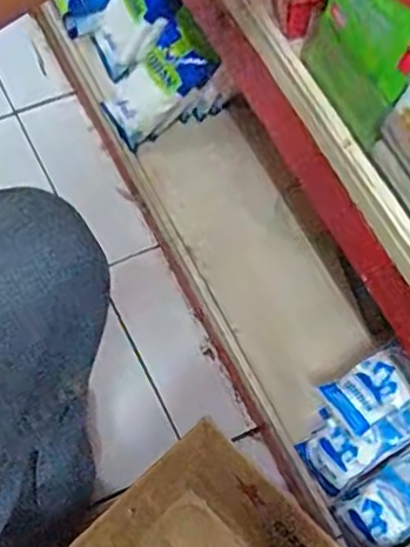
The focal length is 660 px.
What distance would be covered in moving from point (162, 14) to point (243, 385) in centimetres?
50.4

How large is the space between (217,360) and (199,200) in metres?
0.23

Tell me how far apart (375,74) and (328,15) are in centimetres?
4.9

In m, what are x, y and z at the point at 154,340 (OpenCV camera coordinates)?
(-0.076, 0.103, 0.981)

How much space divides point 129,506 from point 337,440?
27.8 cm

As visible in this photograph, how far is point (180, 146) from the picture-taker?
38.69 inches

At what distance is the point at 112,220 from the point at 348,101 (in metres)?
0.59

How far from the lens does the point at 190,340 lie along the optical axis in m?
0.98

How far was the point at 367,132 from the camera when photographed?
428 millimetres

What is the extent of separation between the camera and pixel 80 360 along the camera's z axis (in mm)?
404

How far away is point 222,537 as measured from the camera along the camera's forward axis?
30.73 inches

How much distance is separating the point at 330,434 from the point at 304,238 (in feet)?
1.01

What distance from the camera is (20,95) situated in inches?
41.57

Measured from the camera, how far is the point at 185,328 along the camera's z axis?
3.205ft

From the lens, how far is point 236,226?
3.066 ft

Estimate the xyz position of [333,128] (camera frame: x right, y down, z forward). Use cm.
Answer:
(8.1, -8.7, 45.2)

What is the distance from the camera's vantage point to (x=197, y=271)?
0.90m

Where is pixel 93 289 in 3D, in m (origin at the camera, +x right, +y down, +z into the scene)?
(-0.069, 0.012, 0.409)
